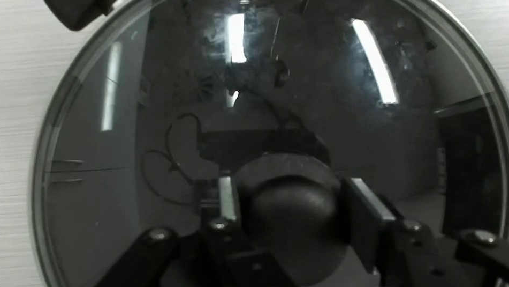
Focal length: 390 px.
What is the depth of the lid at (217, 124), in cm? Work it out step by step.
Physical size ≈ 23.0 cm
Edges: (36, 152), (498, 82)
Size in pixels = sqrt((498 - 36)^2 + (152 - 82)^2) = 467 px
Depth = focal length * physical size / size in pixels = 390 * 23.0 / 467 = 19.2 cm
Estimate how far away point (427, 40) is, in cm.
18.8
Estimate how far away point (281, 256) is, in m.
0.149
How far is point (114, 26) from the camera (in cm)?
19.1
